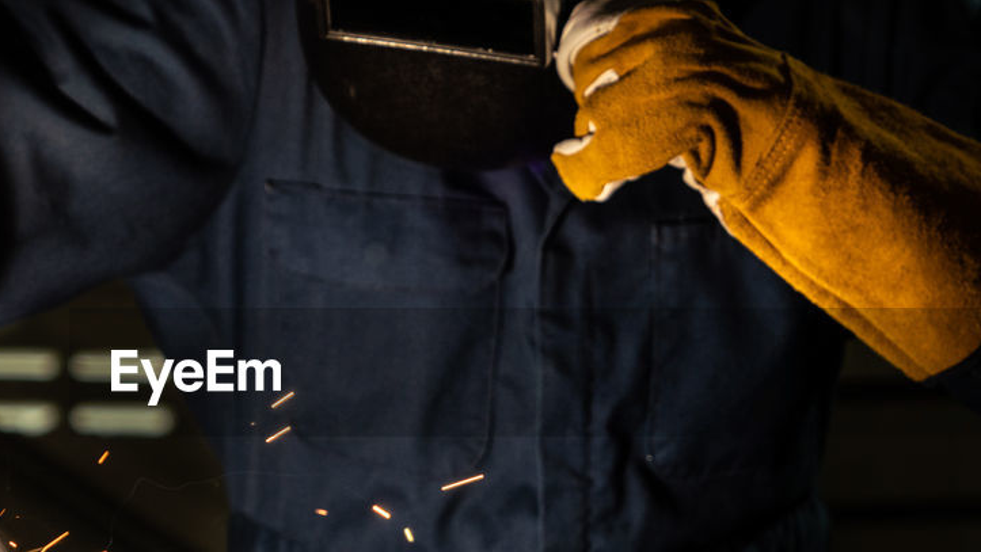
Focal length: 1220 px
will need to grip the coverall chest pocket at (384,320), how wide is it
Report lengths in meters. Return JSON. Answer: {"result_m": 0.151}
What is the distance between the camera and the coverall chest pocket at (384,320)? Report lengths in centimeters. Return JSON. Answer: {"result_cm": 76.8}
